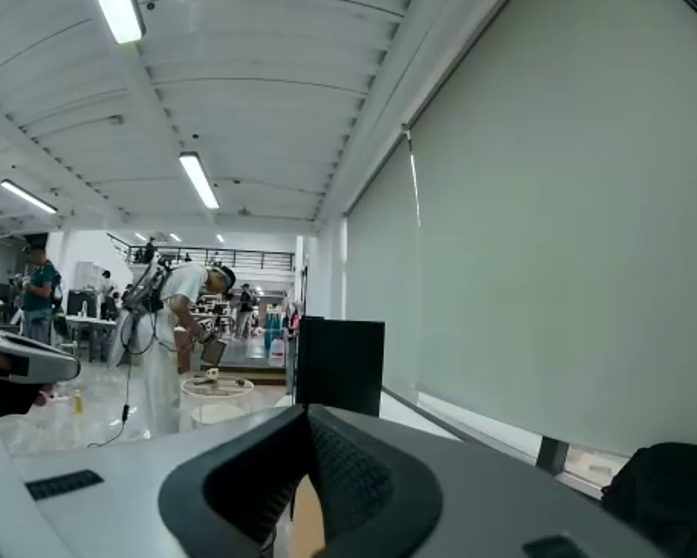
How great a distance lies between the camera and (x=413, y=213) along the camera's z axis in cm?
165.5

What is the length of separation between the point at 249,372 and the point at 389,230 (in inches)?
118.43

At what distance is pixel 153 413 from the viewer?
3.396ft

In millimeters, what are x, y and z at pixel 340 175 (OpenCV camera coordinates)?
(-79, -1271, 2730)

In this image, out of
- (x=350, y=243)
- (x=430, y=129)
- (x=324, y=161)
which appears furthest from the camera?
(x=350, y=243)

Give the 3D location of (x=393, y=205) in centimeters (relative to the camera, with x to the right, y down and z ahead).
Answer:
(39.1, -62.6, 196.2)

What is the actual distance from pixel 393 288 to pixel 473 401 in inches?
41.61

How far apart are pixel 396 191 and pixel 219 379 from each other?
7.384 ft

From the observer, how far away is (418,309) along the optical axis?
1.505 metres

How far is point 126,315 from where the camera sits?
109.7 centimetres

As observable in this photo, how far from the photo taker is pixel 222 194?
10.171ft

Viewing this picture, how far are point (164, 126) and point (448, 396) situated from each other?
3166 mm

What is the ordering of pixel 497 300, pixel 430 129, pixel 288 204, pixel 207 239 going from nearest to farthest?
pixel 497 300
pixel 430 129
pixel 288 204
pixel 207 239

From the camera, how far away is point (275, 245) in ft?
15.348

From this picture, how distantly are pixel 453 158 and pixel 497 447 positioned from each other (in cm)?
152.9

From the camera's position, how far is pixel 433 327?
133.3 centimetres

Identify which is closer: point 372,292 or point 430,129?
point 430,129

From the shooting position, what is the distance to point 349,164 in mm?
2435

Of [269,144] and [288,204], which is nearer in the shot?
[269,144]

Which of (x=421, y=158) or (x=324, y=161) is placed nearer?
(x=421, y=158)

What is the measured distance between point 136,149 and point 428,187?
3.040 m

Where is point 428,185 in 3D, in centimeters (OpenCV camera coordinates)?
(54.0, -61.7, 148.9)

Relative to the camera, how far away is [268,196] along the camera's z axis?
10.893 ft
